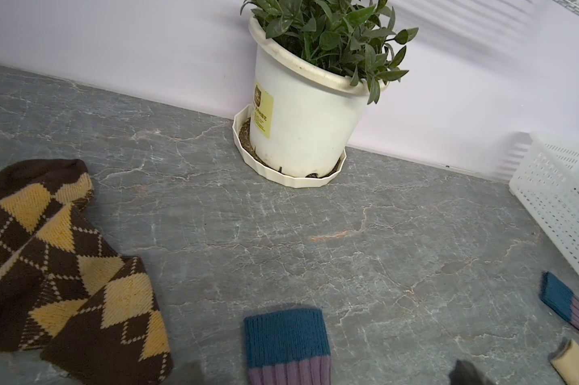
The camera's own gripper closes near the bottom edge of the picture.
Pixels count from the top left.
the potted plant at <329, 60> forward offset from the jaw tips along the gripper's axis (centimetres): 24
